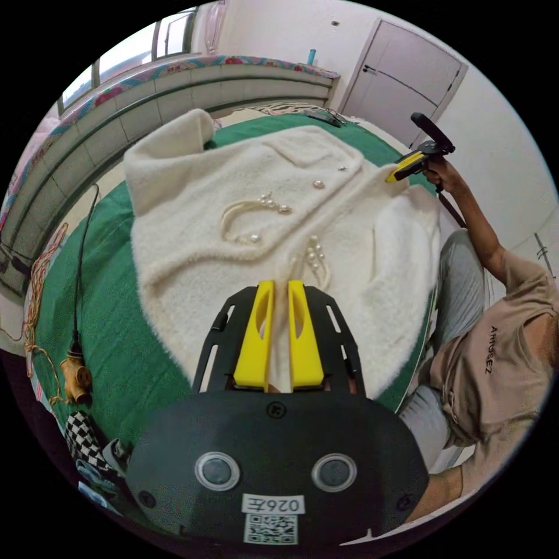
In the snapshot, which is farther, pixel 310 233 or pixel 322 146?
pixel 322 146

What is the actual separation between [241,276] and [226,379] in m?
0.136

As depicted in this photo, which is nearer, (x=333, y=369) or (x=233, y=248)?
(x=333, y=369)

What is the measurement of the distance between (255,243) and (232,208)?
0.066m

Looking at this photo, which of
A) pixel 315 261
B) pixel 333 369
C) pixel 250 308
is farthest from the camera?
pixel 315 261

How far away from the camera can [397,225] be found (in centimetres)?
22.0

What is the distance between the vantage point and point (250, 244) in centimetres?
19.8

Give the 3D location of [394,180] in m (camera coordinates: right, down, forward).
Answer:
(0.250, -0.232, 0.267)

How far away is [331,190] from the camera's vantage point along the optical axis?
0.857ft

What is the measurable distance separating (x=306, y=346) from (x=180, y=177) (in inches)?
12.03

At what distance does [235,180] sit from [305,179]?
0.416ft

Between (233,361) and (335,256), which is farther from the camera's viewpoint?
(335,256)

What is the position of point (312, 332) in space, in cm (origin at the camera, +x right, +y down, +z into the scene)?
(1.6, 2.5, 8.2)

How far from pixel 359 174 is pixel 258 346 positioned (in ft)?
1.317

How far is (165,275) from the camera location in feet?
0.531

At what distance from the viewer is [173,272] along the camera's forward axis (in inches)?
6.65

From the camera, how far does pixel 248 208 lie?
21.9 cm

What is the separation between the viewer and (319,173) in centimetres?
27.7

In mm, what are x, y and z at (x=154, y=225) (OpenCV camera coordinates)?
(-183, -85, 183)

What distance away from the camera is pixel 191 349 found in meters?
0.152

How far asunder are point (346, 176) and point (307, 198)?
0.430ft

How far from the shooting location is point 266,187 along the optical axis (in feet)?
0.790

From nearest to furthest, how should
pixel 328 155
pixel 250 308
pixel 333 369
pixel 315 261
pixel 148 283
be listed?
pixel 333 369 < pixel 250 308 < pixel 148 283 < pixel 315 261 < pixel 328 155
